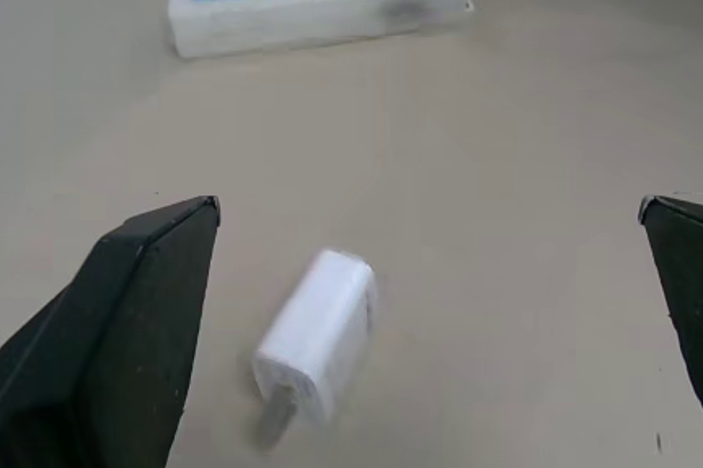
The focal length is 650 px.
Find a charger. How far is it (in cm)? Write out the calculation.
Pixel: (315, 336)
Opposite edges: (263, 444), (357, 257)
Apparent size = sqrt((357 - 263)^2 + (444 - 257)^2) = 209 px
Real size ≈ 6.8 cm
Depth = focal length * real size / apparent size = 650 * 6.8 / 209 = 21.1 cm
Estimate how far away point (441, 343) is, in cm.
23.2
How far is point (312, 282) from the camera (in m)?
0.21
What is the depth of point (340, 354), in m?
0.20
